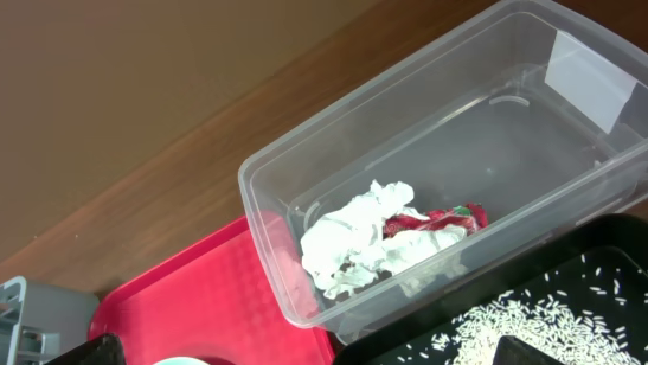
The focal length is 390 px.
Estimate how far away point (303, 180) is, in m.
0.43
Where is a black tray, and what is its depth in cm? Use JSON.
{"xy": [617, 242], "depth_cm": 30.7}
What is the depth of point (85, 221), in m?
0.63
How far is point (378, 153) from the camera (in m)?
0.44
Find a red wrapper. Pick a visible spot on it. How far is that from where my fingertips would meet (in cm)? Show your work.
Where the fingertips would meet: at (307, 353), depth ≈ 9.5 cm
Red wrapper: at (468, 217), depth ≈ 34.4 cm
Forward = object depth − fingertip depth = 34.4 − 9.5 = 24.9 cm
Right of the fingertips ≈ 14.4 cm
Down from the fingertips ≈ -3.0 cm
Straight-line distance = √(forward² + right² + down²) = √(24.9² + 14.4² + (-3.0)²) = 28.9 cm
